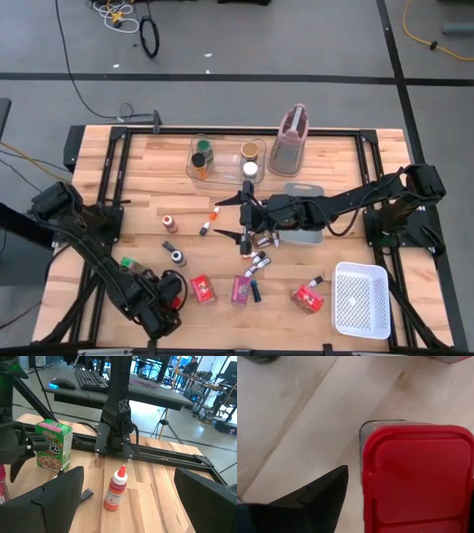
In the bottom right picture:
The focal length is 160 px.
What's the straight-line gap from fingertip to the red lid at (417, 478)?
4.8 centimetres
